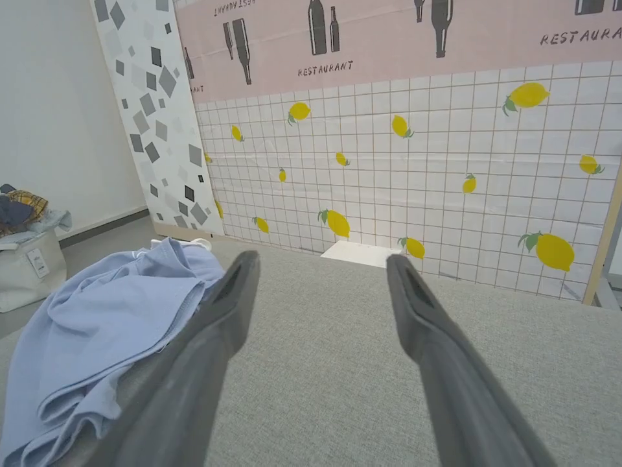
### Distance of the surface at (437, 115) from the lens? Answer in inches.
30.5in

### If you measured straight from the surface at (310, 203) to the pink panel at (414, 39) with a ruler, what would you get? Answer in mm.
552mm

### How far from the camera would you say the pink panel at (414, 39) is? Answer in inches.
28.9in

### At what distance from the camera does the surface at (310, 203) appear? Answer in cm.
108.3cm

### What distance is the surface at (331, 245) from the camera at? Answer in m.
1.101m

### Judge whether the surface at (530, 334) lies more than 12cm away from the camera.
Yes

